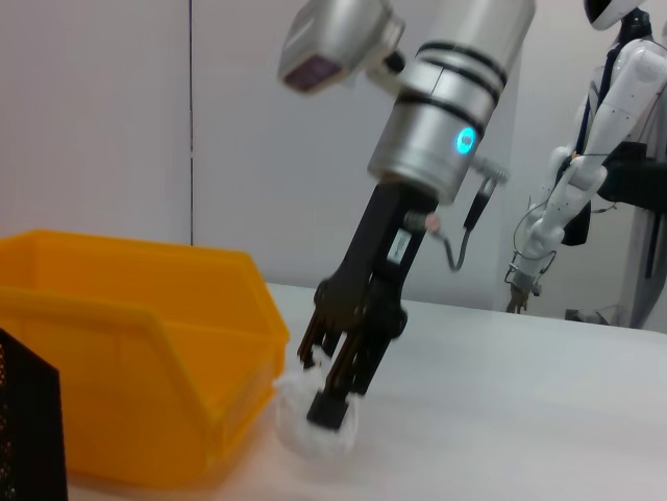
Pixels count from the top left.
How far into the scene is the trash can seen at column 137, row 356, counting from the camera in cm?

Along the camera's viewing axis, the trash can seen at column 137, row 356 is 35.5cm out.

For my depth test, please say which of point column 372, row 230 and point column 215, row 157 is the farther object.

Seen from the camera, of point column 372, row 230 and point column 215, row 157 the further one is point column 215, row 157.

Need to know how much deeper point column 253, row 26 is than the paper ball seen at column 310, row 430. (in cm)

The additional distance from the camera to point column 253, row 26, beyond the paper ball seen at column 310, row 430, is 39.2cm.

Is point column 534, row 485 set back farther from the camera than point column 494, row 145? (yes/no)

No

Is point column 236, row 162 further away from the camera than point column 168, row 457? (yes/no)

Yes

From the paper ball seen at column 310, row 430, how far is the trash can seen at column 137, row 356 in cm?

From the paper ball seen at column 310, row 430 to the trash can seen at column 137, row 356 it is 11.2cm.

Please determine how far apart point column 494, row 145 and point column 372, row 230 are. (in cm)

Point column 494, row 145 and point column 372, row 230 are 39.7cm apart.

